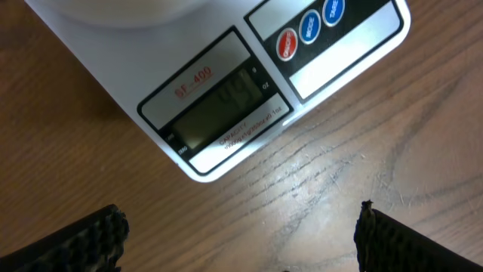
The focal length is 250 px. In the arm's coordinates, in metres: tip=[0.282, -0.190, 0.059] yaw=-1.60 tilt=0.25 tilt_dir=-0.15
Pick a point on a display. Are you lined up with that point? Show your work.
Display: at (229, 103)
Going straight down, the gripper lands at: (238, 164)
Error right in the picture ≈ -0.005 m
Error up in the picture ≈ 0.043 m
Picture right, in the arm's axes = (cos(yaw), sin(yaw)) = (cos(-1.60), sin(-1.60)) = (-0.029, -1.000)
Picture up, in the arm's axes = (-sin(yaw), cos(yaw)) = (1.000, -0.029)
Move = error right * picture right + error up * picture up = -0.005 * (-0.029, -1.000) + 0.043 * (1.000, -0.029) = (0.043, 0.004) m
Target = tip + move = (0.282, -0.190) + (0.043, 0.004) = (0.325, -0.186) m
Length of the move = sqrt(0.043^2 + 0.004^2) = 0.043 m
Lined up (within 0.02 m)? 0.043 >= 0.02, so no
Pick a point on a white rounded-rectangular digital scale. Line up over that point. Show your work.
White rounded-rectangular digital scale: at (215, 76)
Going straight down, the gripper lands at: (238, 164)
Error right in the picture ≈ -0.013 m
Error up in the picture ≈ 0.057 m
Picture right, in the arm's axes = (cos(yaw), sin(yaw)) = (cos(-1.60), sin(-1.60)) = (-0.029, -1.000)
Picture up, in the arm's axes = (-sin(yaw), cos(yaw)) = (1.000, -0.029)
Move = error right * picture right + error up * picture up = -0.013 * (-0.029, -1.000) + 0.057 * (1.000, -0.029) = (0.057, 0.011) m
Target = tip + move = (0.282, -0.190) + (0.057, 0.011) = (0.339, -0.179) m
Length of the move = sqrt(0.057^2 + 0.011^2) = 0.058 m
Lined up before the move (within 0.02 m)? 0.058 >= 0.02, so no
